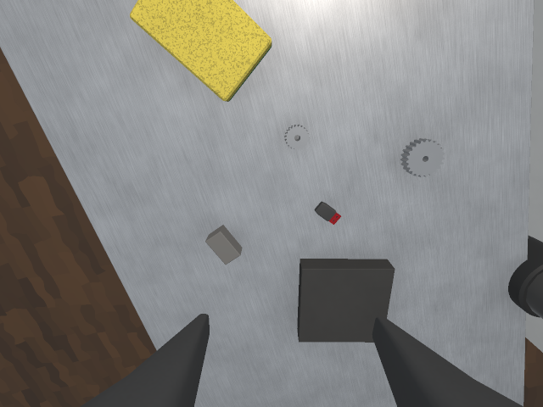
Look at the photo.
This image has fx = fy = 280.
Could you work out the distance between the gear near (301, 140) and pixel (459, 272), in centimetres? -> 27.7
Could you work out the distance between the block near (224, 244) and pixel (92, 393), in centimetres? -> 176.2
Could you work out the distance between the box near (342, 298) and the sponge near (206, 39), in centimetres? -> 32.5
Could you work out the distance between pixel (343, 171) and the plug near (327, 213), in centimetres? -> 5.2
Could you work out the distance between pixel (480, 158) and pixel (362, 71), in centimetres? -> 17.1
Could you work out the distance between pixel (35, 118) and pixel (128, 251), in centimetres? -> 104.8
Camera distance of the sponge near (206, 39), in centimetres? -> 25.8
From where this photo was taken, how far away is the plug near (327, 213), in centimetres? -> 33.0
